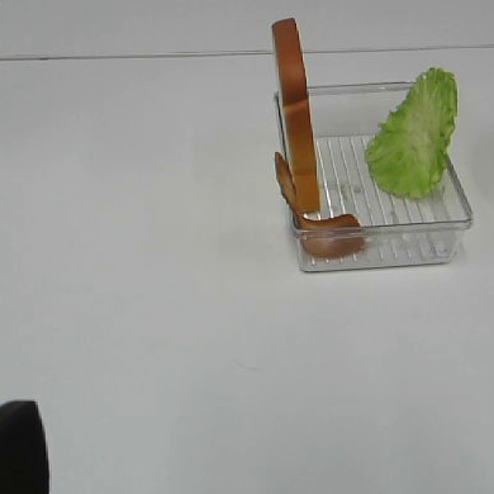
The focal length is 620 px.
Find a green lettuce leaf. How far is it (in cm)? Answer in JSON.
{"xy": [411, 145], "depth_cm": 53.2}
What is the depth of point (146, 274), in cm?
47.7
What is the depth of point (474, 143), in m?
0.593
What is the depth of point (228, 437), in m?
0.386
